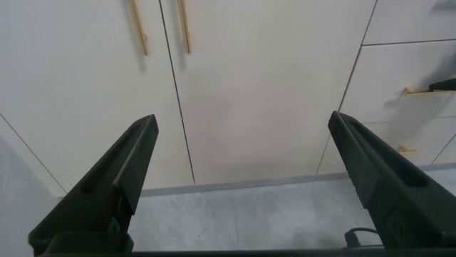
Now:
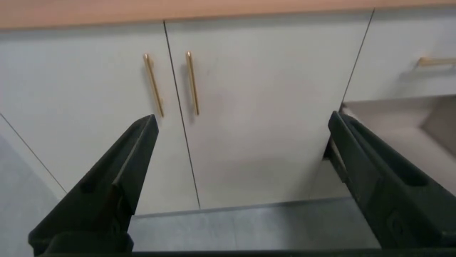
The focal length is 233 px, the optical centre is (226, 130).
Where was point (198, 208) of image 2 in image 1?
[193, 183]
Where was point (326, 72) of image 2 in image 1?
[342, 1]
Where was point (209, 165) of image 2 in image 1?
[204, 127]
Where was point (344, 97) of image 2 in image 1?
[361, 38]
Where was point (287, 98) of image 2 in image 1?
[295, 37]
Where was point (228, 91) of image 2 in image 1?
[225, 24]
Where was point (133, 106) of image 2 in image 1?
[111, 41]
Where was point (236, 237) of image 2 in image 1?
[236, 217]
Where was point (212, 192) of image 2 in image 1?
[208, 163]
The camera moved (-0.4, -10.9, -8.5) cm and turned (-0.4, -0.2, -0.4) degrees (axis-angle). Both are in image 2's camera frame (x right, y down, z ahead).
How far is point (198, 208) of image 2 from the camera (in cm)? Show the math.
In image 1: (193, 183)
Lens distortion: small
Corrected for the turn = (193, 183) rotated by (0.4, 0.2, 0.4) degrees = (194, 181)
Disparity in y = 181 - 208 = -27 px
Pixels from centre = 181 - 130 = 51 px
Depth = (focal length * move down - pixels from centre * move ahead) / disparity = (233 * (-10.9) - 51 * (-8.5)) / (-27) = (-2539.7 - (-433.5)) / (-27) = -2106.2 / (-27) = 78.0 cm
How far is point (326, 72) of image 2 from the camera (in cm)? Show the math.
In image 1: (342, 1)
Lens distortion: small
Corrected for the turn = (342, 1) rotated by (0.4, 0.2, 0.4) degrees = (344, -1)
Disparity in y = -1 - 72 = -73 px
Pixels from centre = -1 - 130 = -131 px
Depth = (focal length * move down - pixels from centre * move ahead) / disparity = (233 * (-10.9) - (-131) * (-8.5)) / (-73) = (-2539.7 - 1113.5) / (-73) = -3653.2 / (-73) = 50.0 cm
